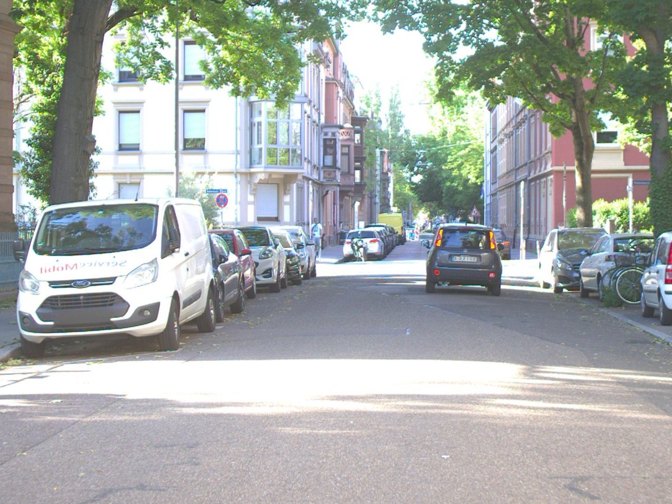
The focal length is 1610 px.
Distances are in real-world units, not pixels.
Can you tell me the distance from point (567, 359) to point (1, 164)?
26237 millimetres

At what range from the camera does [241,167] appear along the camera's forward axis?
246ft

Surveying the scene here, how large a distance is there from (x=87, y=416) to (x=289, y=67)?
42.7 meters

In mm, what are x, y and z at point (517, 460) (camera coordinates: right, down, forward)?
(1175, 1345, 10446)

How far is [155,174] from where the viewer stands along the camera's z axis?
76217mm

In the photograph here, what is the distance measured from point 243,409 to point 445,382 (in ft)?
9.33

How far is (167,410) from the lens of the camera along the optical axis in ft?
43.5

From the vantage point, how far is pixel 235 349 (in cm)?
2006

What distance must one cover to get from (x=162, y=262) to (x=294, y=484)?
10.7 metres

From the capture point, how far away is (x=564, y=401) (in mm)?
13882

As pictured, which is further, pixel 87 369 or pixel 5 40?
pixel 5 40

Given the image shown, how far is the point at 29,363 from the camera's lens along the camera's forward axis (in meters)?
19.0

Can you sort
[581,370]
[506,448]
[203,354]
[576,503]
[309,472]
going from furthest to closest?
[203,354], [581,370], [506,448], [309,472], [576,503]

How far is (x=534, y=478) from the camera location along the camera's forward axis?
9512 millimetres

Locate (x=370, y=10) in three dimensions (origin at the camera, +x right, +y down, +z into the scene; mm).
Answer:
(1092, -7698, 51569)

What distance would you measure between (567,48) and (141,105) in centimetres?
3781

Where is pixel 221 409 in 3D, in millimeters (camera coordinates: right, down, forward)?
(-938, 1284, 13189)

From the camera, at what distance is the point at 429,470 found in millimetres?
9778

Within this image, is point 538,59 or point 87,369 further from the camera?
point 538,59

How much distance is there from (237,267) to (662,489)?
1776 cm

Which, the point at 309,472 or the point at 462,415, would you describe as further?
the point at 462,415

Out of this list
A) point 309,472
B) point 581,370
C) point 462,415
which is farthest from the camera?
point 581,370

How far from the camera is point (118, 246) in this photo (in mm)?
19980
